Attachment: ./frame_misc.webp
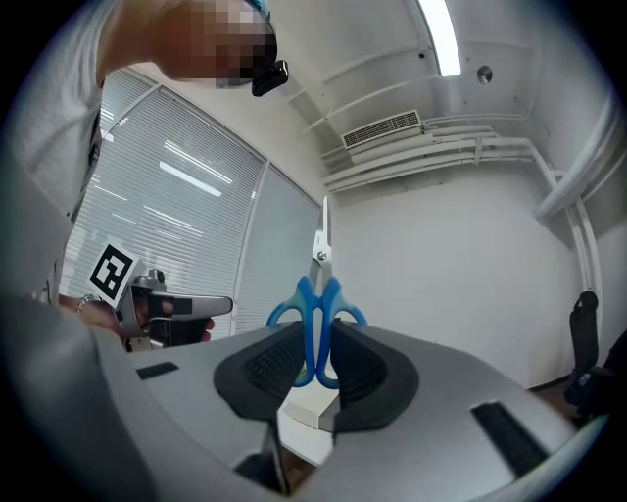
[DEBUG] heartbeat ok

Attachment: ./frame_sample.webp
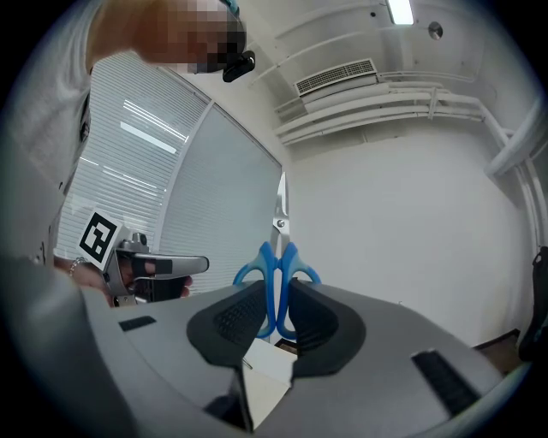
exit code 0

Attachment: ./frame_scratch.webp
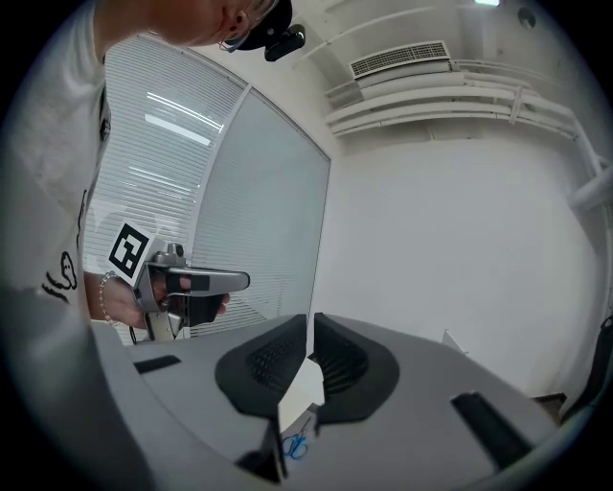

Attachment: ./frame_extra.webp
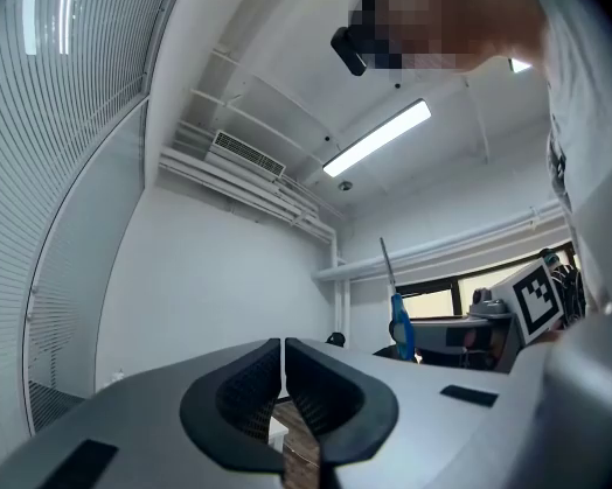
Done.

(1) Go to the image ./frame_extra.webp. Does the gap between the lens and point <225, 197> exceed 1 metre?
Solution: Yes
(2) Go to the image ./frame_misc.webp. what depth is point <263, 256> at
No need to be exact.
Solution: 1.1 metres
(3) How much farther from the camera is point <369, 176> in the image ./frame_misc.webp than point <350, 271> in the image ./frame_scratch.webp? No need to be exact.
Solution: 0.3 metres
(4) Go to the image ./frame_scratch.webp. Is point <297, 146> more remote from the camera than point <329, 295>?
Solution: No
